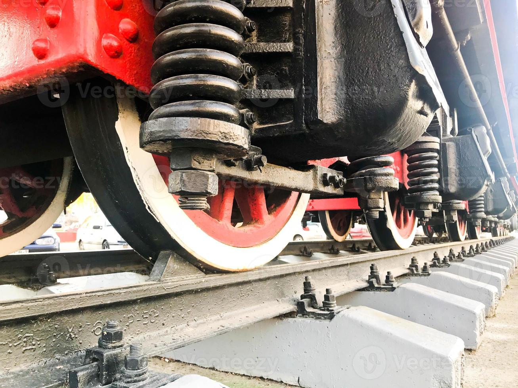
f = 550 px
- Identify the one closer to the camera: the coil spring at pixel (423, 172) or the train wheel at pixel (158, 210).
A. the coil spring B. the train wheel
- B
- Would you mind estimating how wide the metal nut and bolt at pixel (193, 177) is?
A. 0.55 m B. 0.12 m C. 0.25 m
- B
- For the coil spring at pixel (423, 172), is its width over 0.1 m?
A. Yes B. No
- A
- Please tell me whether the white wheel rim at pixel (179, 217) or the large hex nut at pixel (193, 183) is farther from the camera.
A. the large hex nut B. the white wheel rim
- B
